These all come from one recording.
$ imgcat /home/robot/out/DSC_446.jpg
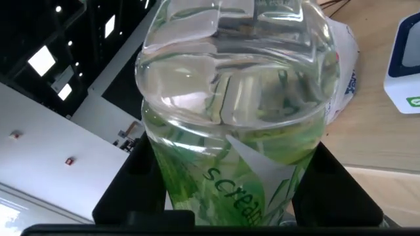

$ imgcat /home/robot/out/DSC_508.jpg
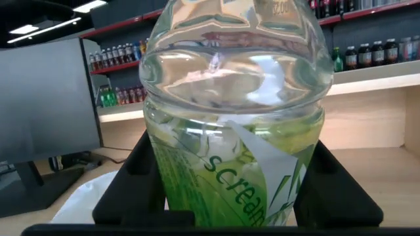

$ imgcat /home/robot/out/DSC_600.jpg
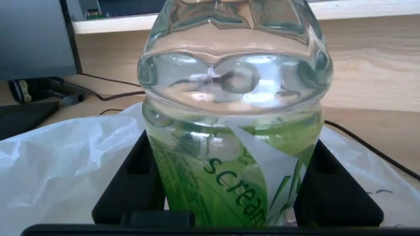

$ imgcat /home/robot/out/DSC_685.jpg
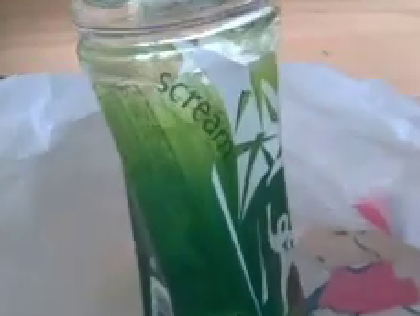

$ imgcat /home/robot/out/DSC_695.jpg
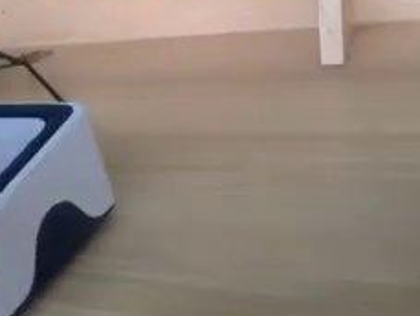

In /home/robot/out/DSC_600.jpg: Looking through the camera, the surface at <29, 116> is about 43.1 cm away.
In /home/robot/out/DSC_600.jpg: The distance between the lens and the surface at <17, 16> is 30.2 cm.
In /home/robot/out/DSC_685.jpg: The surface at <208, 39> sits 17.8 cm from the camera.
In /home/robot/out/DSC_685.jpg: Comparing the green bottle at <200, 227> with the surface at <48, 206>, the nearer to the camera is the green bottle at <200, 227>.
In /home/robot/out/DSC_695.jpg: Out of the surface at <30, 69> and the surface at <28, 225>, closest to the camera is the surface at <28, 225>.
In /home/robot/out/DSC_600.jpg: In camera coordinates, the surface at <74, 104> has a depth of 49.3 cm.
